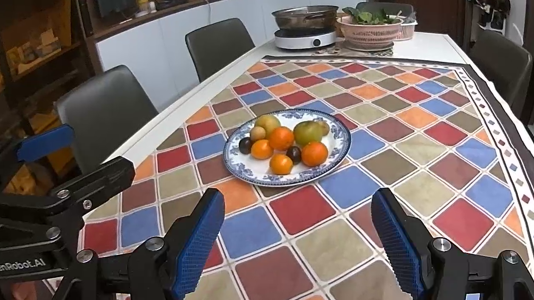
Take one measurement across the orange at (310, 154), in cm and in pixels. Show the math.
Actual size ~ 4.0 cm
Opposite edges: (301, 154), (328, 154)
Size in the image = 328 - 301 = 27 px
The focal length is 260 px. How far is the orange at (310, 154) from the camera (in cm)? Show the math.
Distance from the camera = focal length * actual size / size in the image = 260 * 4.0 / 27 = 38.5 cm
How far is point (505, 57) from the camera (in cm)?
61.1
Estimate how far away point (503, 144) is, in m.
0.377
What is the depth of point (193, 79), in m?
1.414
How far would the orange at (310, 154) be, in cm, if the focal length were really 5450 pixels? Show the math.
Distance from the camera = focal length * actual size / size in the image = 5450 * 4.0 / 27 = 807.4 cm
